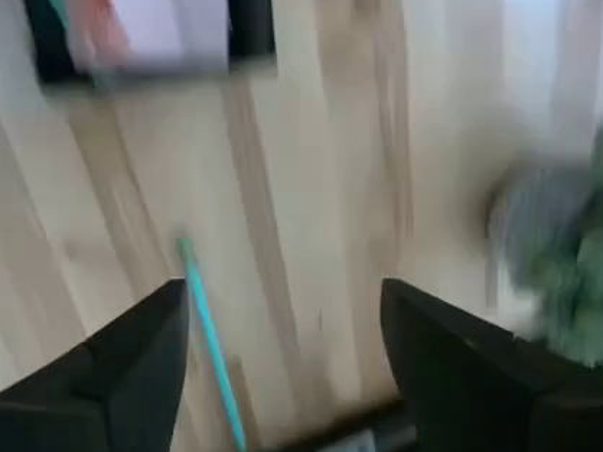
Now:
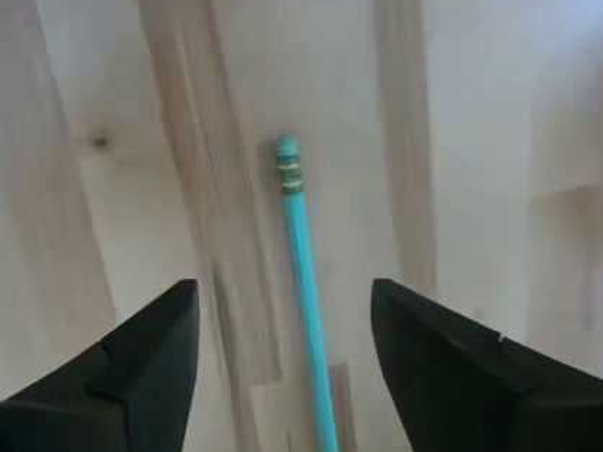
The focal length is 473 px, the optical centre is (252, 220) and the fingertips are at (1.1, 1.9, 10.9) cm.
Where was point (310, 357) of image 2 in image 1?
[214, 356]
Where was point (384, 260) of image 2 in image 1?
[255, 295]
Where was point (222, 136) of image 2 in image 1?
[145, 240]
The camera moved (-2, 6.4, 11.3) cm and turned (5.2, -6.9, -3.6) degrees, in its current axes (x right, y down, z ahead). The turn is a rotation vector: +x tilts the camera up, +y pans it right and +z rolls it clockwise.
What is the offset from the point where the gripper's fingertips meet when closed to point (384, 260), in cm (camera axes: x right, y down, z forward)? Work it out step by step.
Match in image 1: (255, 295)
Lens distortion: small
Corrected for the turn = (255, 295) rotated by (-5.2, 6.9, 3.6) degrees = (307, 342)
Shift in y = 342 - 260 = 82 px
Pixels from centre = 342 - 220 = 122 px
Depth = (focal length * move down - pixels from centre * move ahead) / shift = (473 * 6.4 - 122 * 11.3) / 82 = (3027.2 - 1378.6) / 82 = 1648.6 / 82 = 20.1 cm
Right of the camera = (x - centre x) * depth / focal length = (384 - 252) * 20.1 / 473 = 5.6 cm
Down from the camera = (y - centre y) * depth / focal length = (260 - 220) * 20.1 / 473 = 1.7 cm
From the fingertips = (right, down, depth) - fingertips = (5.6, 1.7, 20.1) - (1.1, 1.9, 10.9) = (4.5, -0.2, 9.2) cm
Between the fingers? no
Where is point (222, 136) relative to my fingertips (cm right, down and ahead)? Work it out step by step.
Match in image 1: (145, 240)
Lens distortion: small
Corrected for the turn = (145, 240) rotated by (-5.2, 6.9, 3.6) degrees = (201, 278)
Shift in y = 278 - 136 = 142 px
Pixels from centre = 278 - 220 = 58 px
Depth = (focal length * move down - pixels from centre * move ahead) / shift = (473 * 6.4 - 58 * 11.3) / 142 = (3027.2 - 655.4) / 142 = 2371.8 / 142 = 16.7 cm
Right of the camera = (x - centre x) * depth / focal length = (222 - 252) * 16.7 / 473 = -1.1 cm
Down from the camera = (y - centre y) * depth / focal length = (136 - 220) * 16.7 / 473 = -3.0 cm
From the fingertips = (right, down, depth) - fingertips = (-1.1, -3.0, 16.7) - (1.1, 1.9, 10.9) = (-2.2, -4.9, 5.8) cm
Between the fingers? no
